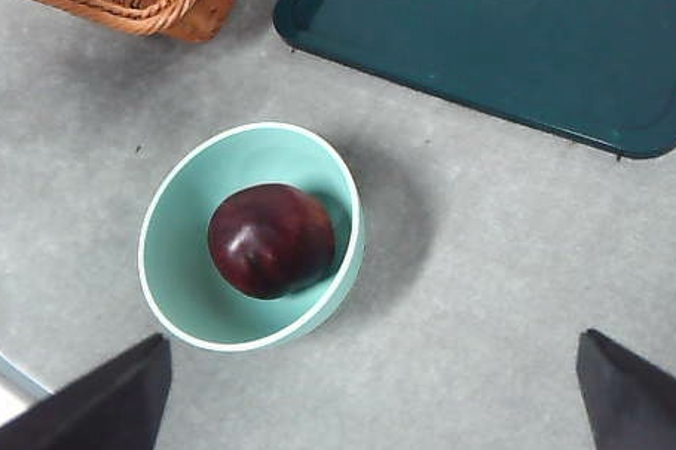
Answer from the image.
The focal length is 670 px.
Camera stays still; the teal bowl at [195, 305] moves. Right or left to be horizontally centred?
right
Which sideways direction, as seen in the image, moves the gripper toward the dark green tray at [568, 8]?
right
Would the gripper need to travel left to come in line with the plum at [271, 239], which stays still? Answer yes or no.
yes
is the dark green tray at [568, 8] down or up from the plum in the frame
up
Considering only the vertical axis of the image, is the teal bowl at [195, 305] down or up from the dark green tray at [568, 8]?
down
